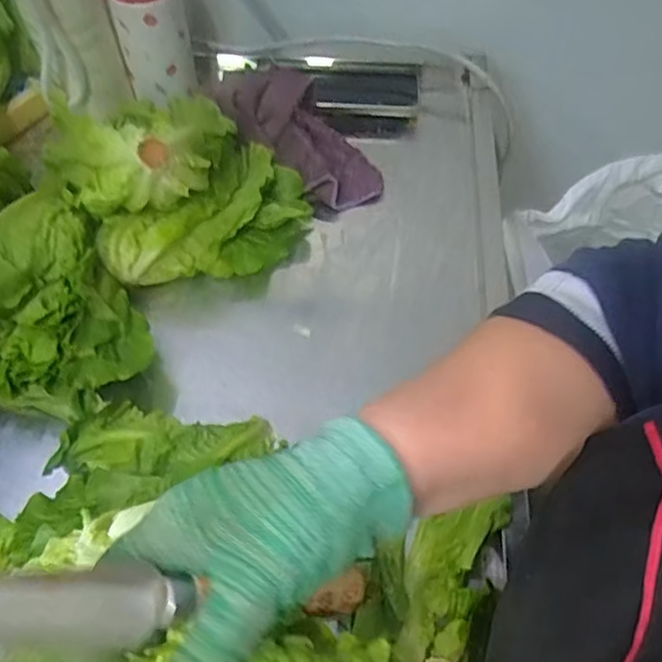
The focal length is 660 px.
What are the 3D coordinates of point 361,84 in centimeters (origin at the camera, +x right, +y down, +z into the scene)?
(3.4, -27.4, 73.4)

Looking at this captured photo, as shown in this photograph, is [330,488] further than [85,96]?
No

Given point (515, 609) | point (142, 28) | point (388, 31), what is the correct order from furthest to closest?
1. point (388, 31)
2. point (142, 28)
3. point (515, 609)

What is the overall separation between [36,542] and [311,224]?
0.36 m

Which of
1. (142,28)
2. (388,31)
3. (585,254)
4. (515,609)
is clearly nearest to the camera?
(515,609)

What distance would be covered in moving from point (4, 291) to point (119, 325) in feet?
0.26

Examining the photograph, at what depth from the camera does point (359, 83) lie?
734 millimetres

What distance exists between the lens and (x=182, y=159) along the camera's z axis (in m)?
0.51

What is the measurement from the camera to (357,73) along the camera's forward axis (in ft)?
2.39

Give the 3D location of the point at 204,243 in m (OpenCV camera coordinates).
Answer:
(-0.108, -0.075, 0.567)

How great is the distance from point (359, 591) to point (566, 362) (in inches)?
5.32

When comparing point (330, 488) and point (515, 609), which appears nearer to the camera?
point (330, 488)

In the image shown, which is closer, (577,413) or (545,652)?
(545,652)

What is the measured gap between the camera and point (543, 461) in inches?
11.64

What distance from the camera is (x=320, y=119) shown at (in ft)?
2.18

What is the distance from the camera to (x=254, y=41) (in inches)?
29.09

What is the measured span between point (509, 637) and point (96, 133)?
1.439ft

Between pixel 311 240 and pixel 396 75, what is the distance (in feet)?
0.79

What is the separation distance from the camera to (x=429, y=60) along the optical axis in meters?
0.70

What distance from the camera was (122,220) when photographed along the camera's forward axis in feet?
1.76

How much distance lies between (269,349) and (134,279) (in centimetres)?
12.6

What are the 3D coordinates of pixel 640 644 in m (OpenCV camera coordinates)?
(0.097, 0.098, 0.207)

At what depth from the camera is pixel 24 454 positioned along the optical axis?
502 millimetres
